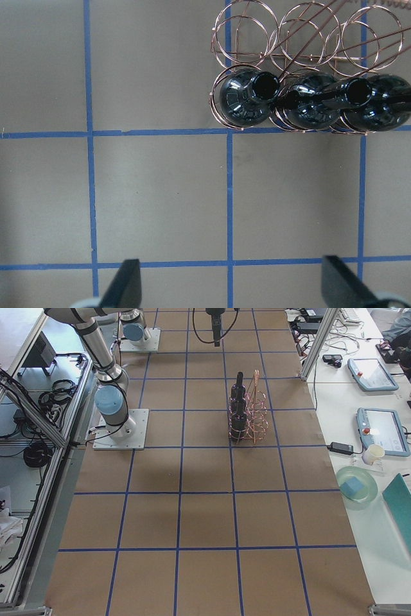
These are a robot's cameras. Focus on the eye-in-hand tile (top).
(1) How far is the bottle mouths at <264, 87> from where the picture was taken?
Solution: 26.6 cm
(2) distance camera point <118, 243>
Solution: 53.2 cm
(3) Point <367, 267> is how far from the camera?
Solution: 54.0 cm
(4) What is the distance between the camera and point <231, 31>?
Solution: 50.7 cm
